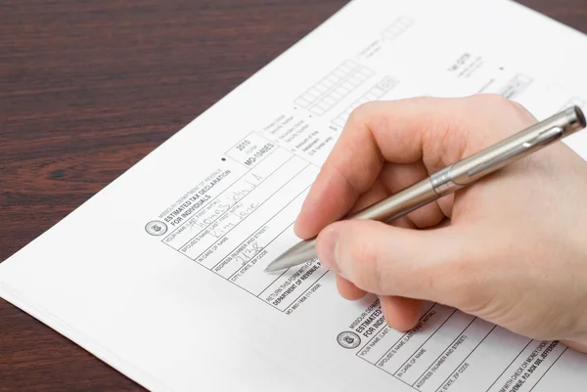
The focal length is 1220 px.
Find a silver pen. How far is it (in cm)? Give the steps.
Position in the image: (450, 177)
Edges: (265, 271), (582, 112)
Size in the image = √((582 - 265)² + (271 - 112)²) = 355 px
Physical size ≈ 13.0 cm
Depth = focal length × physical size / size in the image = 1220 × 13.0 / 355 = 44.7 cm
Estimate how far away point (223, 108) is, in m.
0.58
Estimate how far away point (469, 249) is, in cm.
43.3
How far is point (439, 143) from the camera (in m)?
0.49
